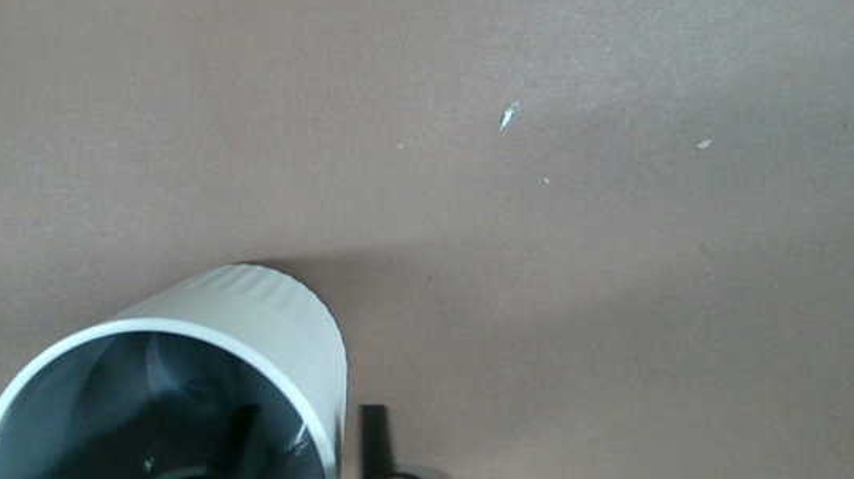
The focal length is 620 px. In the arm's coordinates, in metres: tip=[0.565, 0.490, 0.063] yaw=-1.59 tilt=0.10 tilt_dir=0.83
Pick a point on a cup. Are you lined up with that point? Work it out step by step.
Cup: pixel (256, 325)
Spot straight below the gripper: (331, 369)
Gap right in the image ~ -0.012 m
Gap up in the image ~ 0.033 m
Image right, in the arm's axes = (cos(yaw), sin(yaw)) = (cos(-1.59), sin(-1.59)) = (-0.019, -1.000)
Image up, in the arm's axes = (-sin(yaw), cos(yaw)) = (1.000, -0.019)
Move = gap right * image right + gap up * image up = -0.012 * (-0.019, -1.000) + 0.033 * (1.000, -0.019) = (0.033, 0.011) m
Target = tip + move = (0.565, 0.490) + (0.033, 0.011) = (0.598, 0.501) m
Length of the move = sqrt(0.033**2 + 0.011**2) = 0.035 m
Lined up (within 0.02 m)? 0.035 >= 0.02, so no
